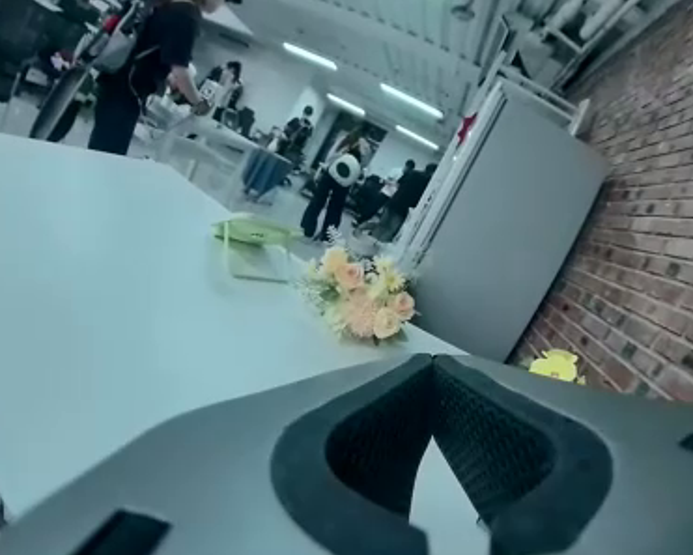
the point at (x=611, y=122) z-depth: 819 mm
sensor-to-peach bouquet at pixel (x=365, y=301) distance: 443 mm
the point at (x=238, y=19) camera range: 4041 mm
measured depth of the point at (x=456, y=176): 869 mm
